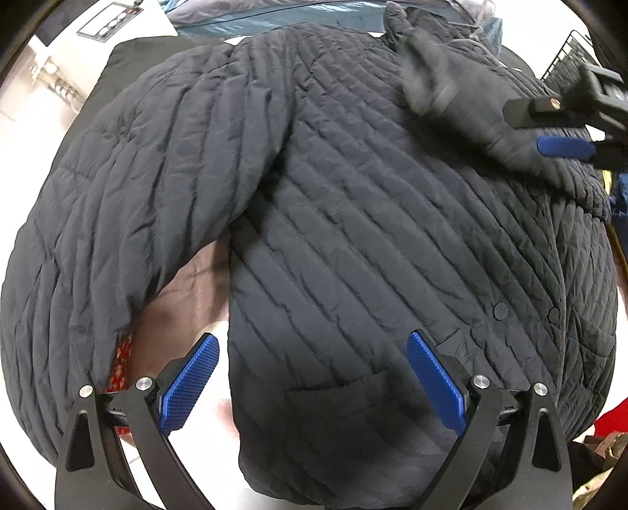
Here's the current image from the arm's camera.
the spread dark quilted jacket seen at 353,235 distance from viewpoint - 168 millimetres
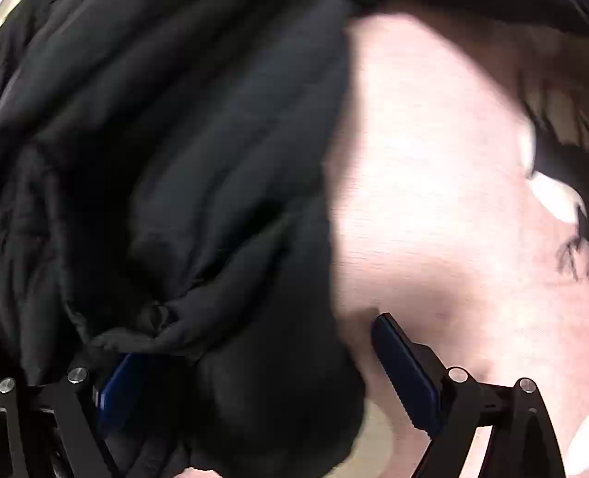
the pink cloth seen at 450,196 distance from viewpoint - 89 millimetres
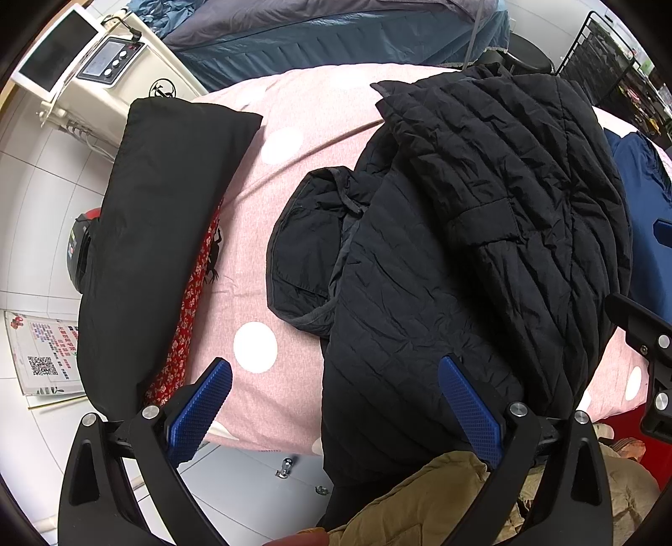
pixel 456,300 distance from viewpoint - 209 millimetres
